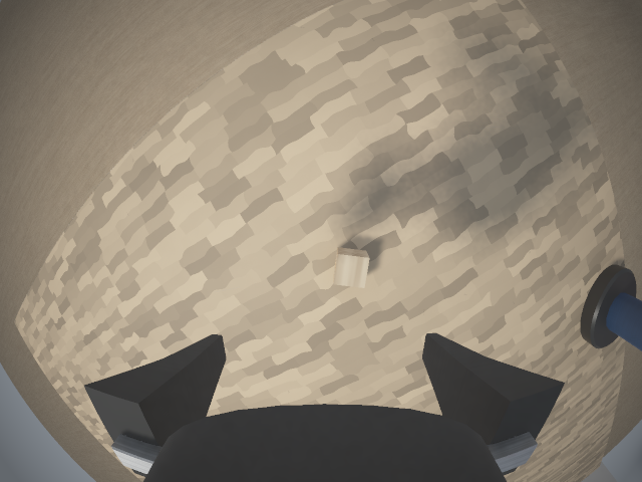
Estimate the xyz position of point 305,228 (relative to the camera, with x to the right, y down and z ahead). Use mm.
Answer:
(-10, -8, 188)

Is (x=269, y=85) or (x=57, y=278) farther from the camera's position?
(x=57, y=278)

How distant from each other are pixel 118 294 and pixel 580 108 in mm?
451

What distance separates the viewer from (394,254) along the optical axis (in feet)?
0.618

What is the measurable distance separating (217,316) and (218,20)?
1.364 m

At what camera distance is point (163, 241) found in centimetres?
19.5

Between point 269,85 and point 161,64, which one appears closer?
point 269,85

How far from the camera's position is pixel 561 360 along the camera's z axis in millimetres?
201

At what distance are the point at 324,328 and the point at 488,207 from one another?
0.150 m

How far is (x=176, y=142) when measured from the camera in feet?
0.592

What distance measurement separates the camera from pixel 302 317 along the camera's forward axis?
0.201 m

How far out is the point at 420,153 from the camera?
0.573 feet

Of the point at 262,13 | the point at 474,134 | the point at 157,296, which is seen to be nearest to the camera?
the point at 474,134

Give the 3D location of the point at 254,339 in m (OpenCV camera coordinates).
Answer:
(-0.052, 0.077, 0.206)

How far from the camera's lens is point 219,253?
0.638ft

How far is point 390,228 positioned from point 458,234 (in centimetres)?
5.1

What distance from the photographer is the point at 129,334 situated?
215mm

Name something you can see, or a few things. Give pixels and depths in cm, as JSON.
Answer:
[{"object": "cube", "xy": [351, 267], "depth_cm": 17.1}]
